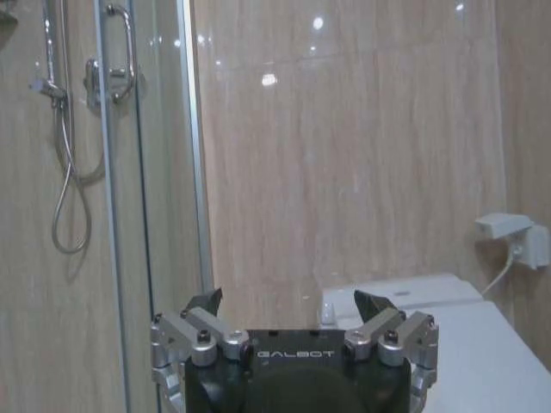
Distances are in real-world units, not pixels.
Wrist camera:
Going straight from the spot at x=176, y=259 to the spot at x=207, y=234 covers 15.2 cm.
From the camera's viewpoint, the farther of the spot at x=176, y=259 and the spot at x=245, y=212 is the spot at x=245, y=212.
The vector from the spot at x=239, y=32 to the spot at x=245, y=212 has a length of 49.2 cm.
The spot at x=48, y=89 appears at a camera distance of 89.3 cm.
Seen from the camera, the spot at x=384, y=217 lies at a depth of 94.5 cm.
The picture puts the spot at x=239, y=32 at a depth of 99.7 cm.
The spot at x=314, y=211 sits 96.1 cm from the camera.
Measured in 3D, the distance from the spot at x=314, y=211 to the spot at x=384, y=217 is 23.8 cm.
